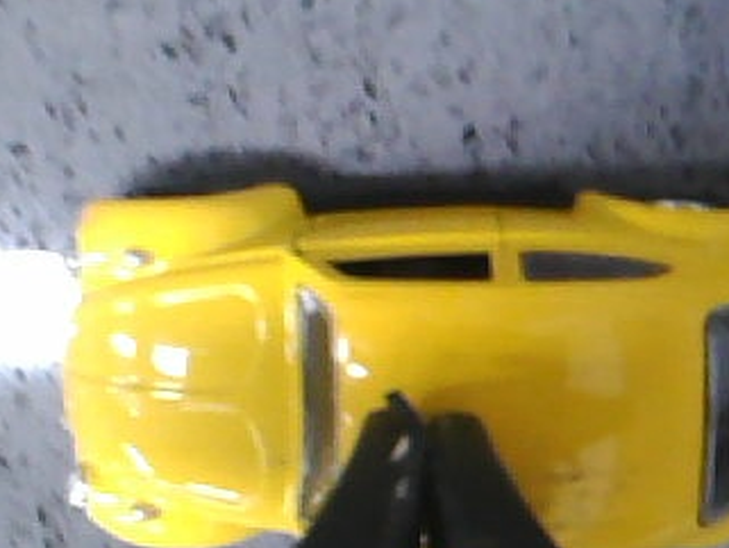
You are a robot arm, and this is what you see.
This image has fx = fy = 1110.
<question>How do the yellow beetle near (609, 360) and the spot at (191, 44) compare, which is closer to the camera?</question>
<answer>the yellow beetle near (609, 360)</answer>
<question>What's the distance to the spot at (337, 405) from the camera position? (Unit: centimeters)</question>
<answer>13.1cm</answer>
<question>I'd like the distance from the camera to the spot at (648, 515). (Unit: centimeters)</question>
<answer>13.0cm</answer>
<question>need distance the spot at (298, 339) to the yellow beetle near (609, 360)
(Unit: centimeters)</question>
<answer>3.6cm</answer>
